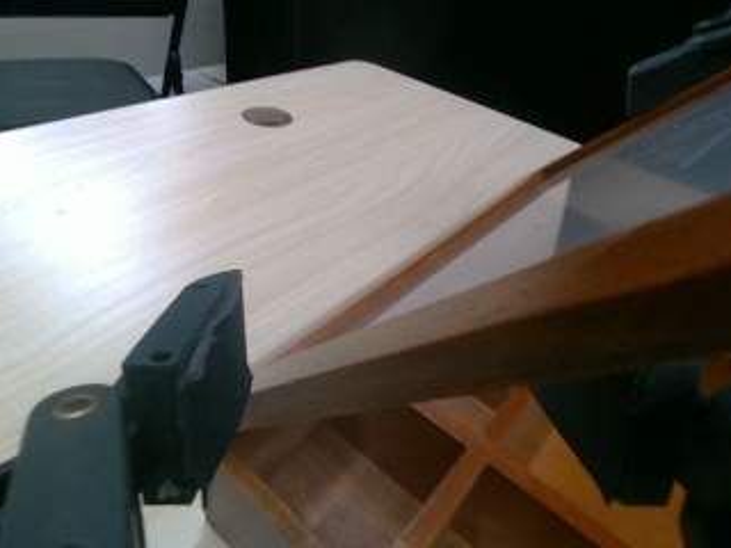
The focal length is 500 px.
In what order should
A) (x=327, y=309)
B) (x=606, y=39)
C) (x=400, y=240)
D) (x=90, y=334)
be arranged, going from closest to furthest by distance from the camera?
1. (x=90, y=334)
2. (x=327, y=309)
3. (x=400, y=240)
4. (x=606, y=39)

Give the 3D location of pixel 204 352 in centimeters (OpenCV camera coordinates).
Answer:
(-2.5, 1.2, 7.5)

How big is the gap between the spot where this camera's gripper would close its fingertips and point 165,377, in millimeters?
56

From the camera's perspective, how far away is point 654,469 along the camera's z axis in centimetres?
7.3

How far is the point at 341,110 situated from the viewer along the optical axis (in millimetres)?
523

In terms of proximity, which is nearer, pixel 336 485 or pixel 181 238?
pixel 336 485

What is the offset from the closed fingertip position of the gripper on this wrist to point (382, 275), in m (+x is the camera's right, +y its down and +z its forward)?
(0.007, -0.006, 0.202)

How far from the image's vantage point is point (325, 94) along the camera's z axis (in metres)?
0.55

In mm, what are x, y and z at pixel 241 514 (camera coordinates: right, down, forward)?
(-40, 78, 157)

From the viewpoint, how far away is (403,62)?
102.0 centimetres

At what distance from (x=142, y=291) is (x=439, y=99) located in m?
0.45

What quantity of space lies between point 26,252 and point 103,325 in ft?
0.26

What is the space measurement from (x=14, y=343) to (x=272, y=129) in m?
0.30

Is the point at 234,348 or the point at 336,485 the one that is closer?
the point at 234,348

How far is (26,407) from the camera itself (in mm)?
202

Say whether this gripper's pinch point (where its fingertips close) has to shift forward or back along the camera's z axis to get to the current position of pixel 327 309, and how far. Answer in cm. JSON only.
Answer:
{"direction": "forward", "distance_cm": 16.9}

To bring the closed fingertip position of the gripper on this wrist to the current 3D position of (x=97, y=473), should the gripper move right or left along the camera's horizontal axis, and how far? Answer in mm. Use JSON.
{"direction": "left", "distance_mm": 32}

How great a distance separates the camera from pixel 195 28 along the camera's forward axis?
5.861 feet

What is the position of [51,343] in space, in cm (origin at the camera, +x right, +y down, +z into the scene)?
(-15.2, 3.4, 22.9)

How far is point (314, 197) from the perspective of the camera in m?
0.38

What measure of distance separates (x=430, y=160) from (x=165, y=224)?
0.25m

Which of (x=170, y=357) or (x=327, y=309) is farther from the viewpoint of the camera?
(x=327, y=309)

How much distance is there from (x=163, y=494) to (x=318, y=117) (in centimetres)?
46.8

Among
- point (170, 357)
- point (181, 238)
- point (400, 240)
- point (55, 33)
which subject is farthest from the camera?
point (55, 33)

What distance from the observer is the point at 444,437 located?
175mm

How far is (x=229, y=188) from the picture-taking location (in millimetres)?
365

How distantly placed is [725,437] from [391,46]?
1081mm
